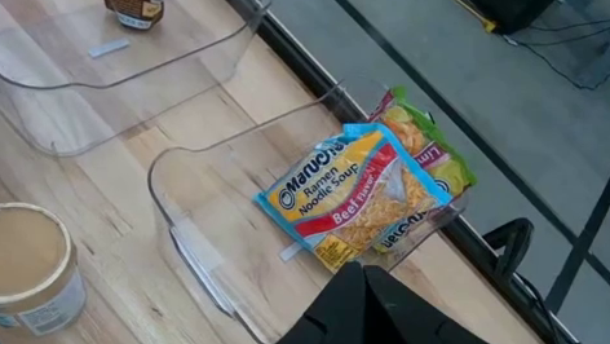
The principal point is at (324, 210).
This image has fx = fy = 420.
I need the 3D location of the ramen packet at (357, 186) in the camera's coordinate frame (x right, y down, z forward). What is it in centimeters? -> (2.9, -2.0, 36.8)
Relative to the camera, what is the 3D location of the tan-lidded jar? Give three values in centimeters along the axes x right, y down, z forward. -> (-17.3, 2.3, 22.7)
